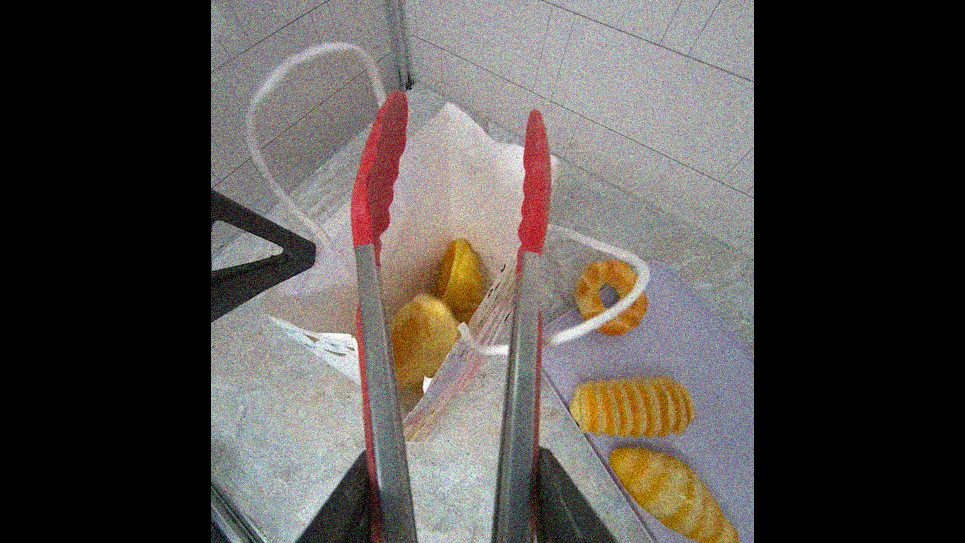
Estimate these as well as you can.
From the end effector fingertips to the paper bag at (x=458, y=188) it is 26 cm.
